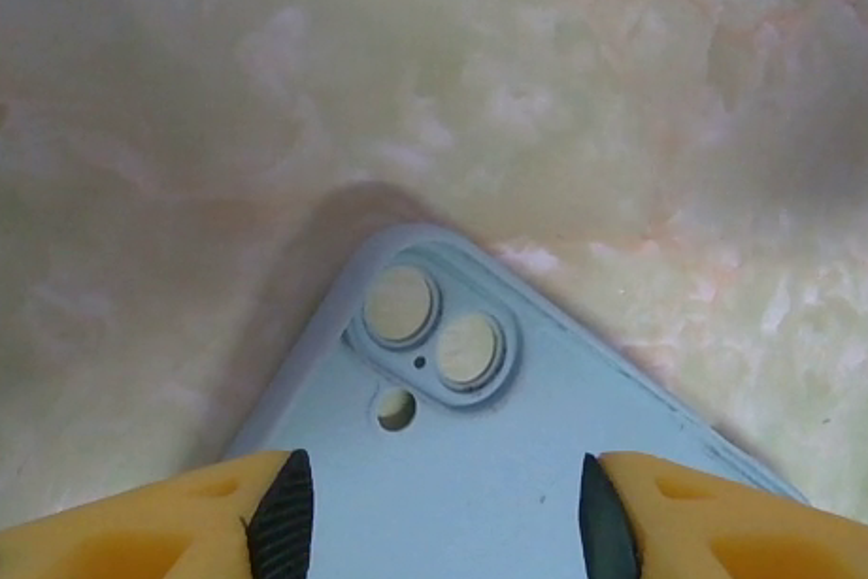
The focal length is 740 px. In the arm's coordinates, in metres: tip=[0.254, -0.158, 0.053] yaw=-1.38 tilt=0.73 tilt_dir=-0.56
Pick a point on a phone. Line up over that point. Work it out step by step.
Phone: pixel (446, 398)
Going straight down, the gripper lands at: (329, 377)
Gap right in the image ≈ 0.024 m
Gap up in the image ≈ -0.007 m
Image right, in the arm's axes = (cos(yaw), sin(yaw)) = (cos(-1.38), sin(-1.38)) = (0.190, -0.982)
Image up, in the arm's axes = (-sin(yaw), cos(yaw)) = (0.982, 0.190)
Move = gap right × image right + gap up × image up = 0.024 × (0.190, -0.982) + (-0.007) × (0.982, 0.190) = (-0.002, -0.025) m
New position = tip + move = (0.254, -0.158) + (-0.002, -0.025) = (0.252, -0.183) m
Distance to move = √((-0.002)² + (-0.025)²) = 0.025 m
Lined up before the move (within 0.02 m)? 0.025 ≥ 0.02, so no
